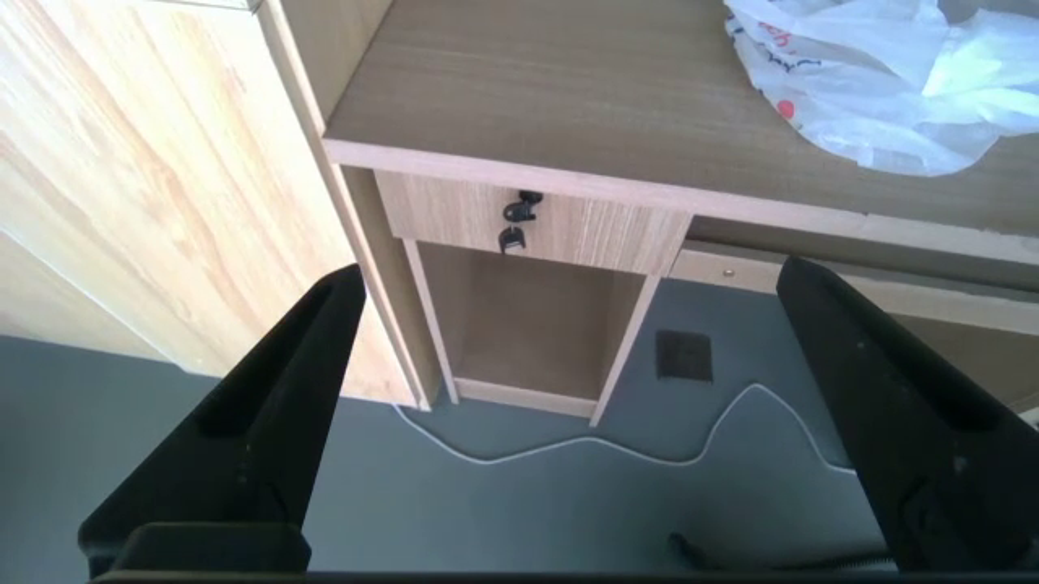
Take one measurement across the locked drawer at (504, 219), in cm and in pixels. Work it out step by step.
Real size ≈ 28.0 cm
Opposite edges: (386, 203), (678, 245)
Size in the image = √((678 - 386)² + (245 - 203)²) = 295 px
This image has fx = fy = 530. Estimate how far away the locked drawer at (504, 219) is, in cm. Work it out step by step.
Distance from the camera = focal length · real size / size in the image = 530 · 28.0 / 295 = 50.3 cm
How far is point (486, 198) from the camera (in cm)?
47.6
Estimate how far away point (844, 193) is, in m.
0.418
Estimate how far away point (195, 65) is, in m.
0.375
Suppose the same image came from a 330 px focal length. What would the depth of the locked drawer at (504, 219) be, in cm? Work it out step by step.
Distance from the camera = focal length · real size / size in the image = 330 · 28.0 / 295 = 31.3 cm
